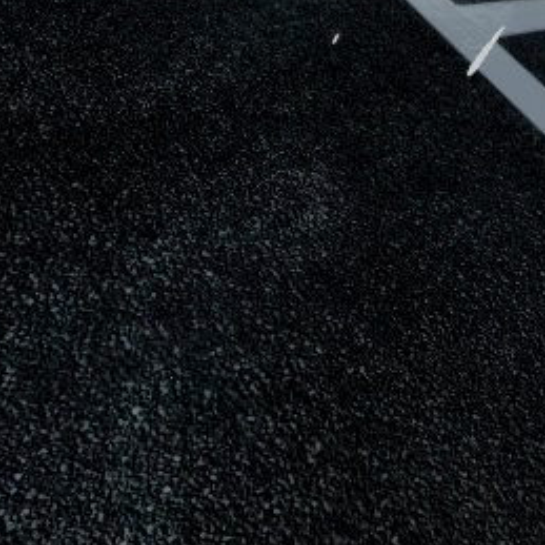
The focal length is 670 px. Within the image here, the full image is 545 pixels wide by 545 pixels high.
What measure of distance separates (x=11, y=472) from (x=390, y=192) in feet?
7.99

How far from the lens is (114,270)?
366 centimetres

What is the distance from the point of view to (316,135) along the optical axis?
4.51 meters

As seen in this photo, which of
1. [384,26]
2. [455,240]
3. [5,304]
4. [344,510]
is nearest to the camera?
[344,510]

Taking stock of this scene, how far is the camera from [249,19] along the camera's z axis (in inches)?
206

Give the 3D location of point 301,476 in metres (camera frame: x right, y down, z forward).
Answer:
(0.16, 0.84, 3.14)

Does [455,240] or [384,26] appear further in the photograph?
[384,26]

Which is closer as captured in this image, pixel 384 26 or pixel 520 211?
pixel 520 211

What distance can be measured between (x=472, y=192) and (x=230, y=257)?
171 cm

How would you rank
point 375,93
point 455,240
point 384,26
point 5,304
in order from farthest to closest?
point 384,26, point 375,93, point 455,240, point 5,304

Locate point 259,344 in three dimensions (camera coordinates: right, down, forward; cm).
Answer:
(-3, 32, 350)

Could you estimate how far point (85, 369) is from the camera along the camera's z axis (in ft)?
10.9

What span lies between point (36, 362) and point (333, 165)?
2009 mm

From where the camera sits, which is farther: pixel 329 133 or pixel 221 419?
pixel 329 133

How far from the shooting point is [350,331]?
142 inches

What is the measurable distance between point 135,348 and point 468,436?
1615mm

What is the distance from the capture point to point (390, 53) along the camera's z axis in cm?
528

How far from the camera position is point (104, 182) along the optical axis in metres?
4.00

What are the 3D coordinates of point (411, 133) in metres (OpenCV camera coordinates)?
(1.00, -1.00, 4.68)

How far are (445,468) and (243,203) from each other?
5.98 ft

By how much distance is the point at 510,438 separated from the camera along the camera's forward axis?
132 inches

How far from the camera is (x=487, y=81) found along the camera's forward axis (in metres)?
5.28

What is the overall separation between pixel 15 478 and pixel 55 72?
2540mm
